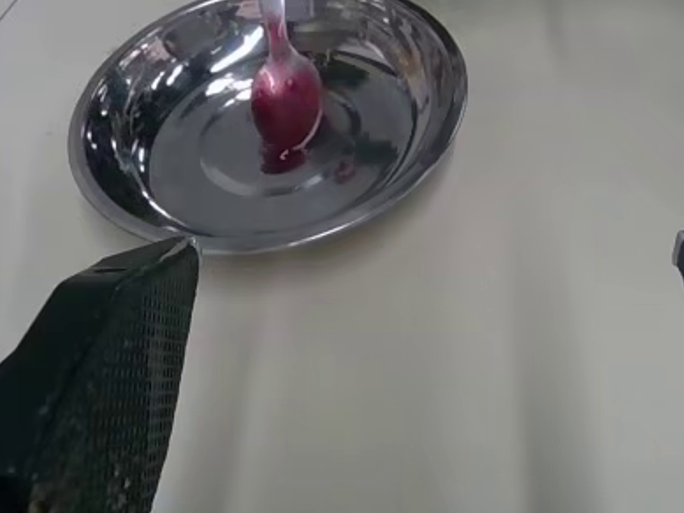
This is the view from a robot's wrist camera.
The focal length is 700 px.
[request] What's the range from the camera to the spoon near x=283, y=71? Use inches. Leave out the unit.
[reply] 9.8
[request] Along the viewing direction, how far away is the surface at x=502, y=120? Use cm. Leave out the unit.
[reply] 25.3
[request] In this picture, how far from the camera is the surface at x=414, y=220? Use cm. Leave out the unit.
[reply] 23.1
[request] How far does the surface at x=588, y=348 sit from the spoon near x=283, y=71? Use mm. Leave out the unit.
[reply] 141
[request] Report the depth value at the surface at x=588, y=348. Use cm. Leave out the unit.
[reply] 19.4
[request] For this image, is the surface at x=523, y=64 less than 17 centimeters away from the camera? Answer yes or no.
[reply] No.
